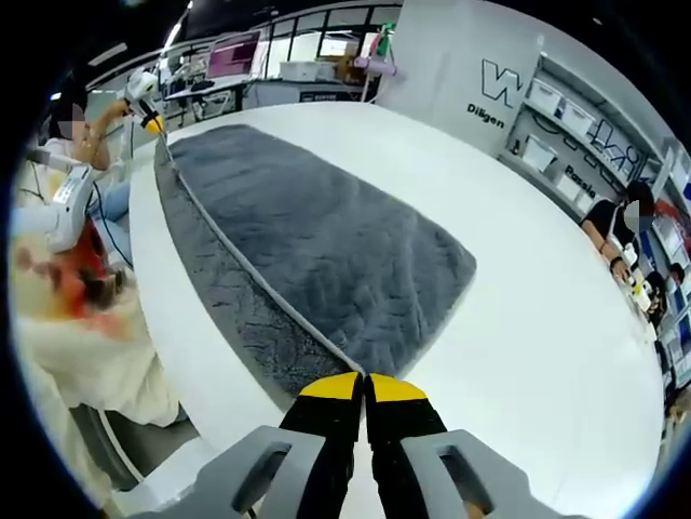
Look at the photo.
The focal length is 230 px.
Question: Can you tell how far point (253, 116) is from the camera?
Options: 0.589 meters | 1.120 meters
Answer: 0.589 meters

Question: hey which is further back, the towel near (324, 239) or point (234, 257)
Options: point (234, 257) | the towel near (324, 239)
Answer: the towel near (324, 239)

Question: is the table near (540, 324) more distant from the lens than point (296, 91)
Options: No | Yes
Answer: No

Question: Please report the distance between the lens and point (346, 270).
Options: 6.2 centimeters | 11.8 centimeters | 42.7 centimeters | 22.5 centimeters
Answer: 22.5 centimeters

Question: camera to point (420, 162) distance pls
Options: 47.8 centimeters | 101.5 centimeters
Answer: 47.8 centimeters

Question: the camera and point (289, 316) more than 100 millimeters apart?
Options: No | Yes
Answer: Yes

